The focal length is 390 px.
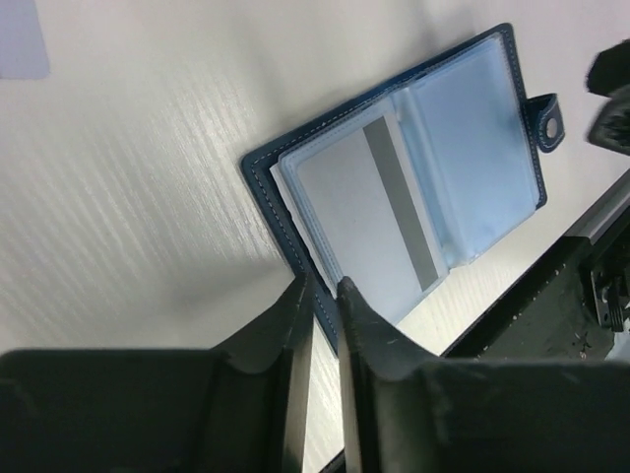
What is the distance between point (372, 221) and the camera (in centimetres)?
16.7

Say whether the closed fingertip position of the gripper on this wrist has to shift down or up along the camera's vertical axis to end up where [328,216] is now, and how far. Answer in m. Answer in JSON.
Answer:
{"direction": "up", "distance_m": 0.027}

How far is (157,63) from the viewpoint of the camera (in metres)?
0.124

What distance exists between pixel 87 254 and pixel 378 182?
112mm

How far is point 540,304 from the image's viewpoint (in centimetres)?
26.5

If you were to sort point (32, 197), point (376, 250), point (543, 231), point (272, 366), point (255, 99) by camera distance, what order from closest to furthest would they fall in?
point (272, 366)
point (32, 197)
point (255, 99)
point (376, 250)
point (543, 231)

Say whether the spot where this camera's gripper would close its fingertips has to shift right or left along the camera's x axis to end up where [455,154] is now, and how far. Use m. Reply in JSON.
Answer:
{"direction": "right", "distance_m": 0.064}

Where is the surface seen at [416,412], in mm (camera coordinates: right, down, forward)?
(9, 17, 37)

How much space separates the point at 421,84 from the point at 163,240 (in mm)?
127

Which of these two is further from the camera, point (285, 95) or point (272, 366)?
point (285, 95)

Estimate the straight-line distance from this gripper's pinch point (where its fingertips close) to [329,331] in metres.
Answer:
0.031

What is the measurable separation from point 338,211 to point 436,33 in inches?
4.16

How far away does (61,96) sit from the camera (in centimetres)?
11.1

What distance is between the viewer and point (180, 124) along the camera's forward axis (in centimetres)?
13.0

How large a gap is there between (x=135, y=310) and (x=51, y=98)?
7.0 cm

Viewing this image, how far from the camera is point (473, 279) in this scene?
0.226 metres

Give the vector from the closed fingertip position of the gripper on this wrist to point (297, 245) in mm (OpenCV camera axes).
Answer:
(-10, -16, 4)

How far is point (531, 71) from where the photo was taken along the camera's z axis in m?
0.231

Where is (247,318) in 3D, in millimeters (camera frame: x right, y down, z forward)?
(-29, 32, 152)

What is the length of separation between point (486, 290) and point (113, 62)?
0.723 feet

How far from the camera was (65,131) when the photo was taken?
113 mm

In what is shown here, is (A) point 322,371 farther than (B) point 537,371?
Yes

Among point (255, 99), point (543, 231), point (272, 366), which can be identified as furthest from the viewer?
point (543, 231)

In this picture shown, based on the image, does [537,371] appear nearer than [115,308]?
Yes

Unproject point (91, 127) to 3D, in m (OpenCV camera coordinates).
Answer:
(-0.070, -0.033, 0.116)

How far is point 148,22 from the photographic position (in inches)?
4.75

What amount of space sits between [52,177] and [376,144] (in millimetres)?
116
